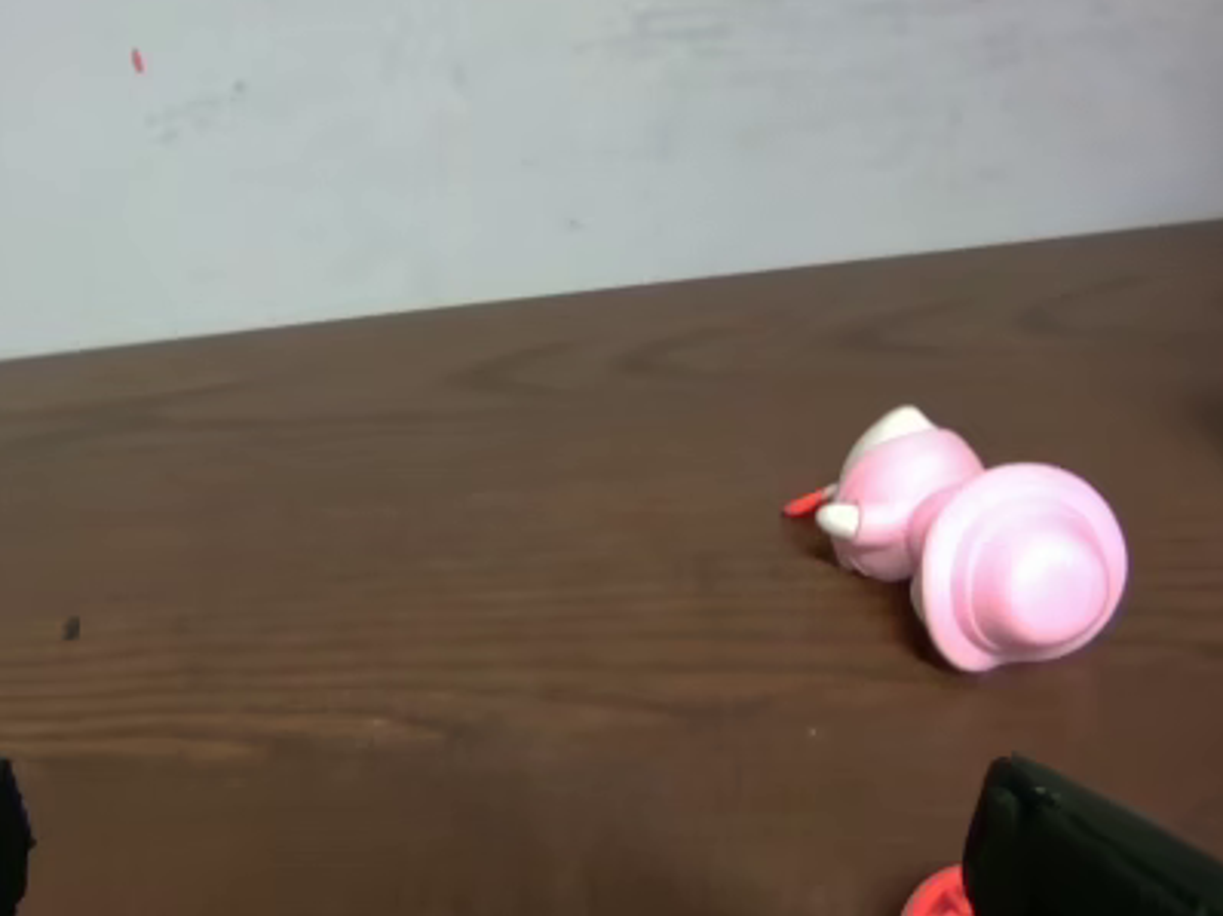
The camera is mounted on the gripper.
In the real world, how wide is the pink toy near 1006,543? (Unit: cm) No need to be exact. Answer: 6
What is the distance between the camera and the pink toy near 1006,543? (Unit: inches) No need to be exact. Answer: 12
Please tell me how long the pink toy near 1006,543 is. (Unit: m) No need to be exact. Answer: 0.10
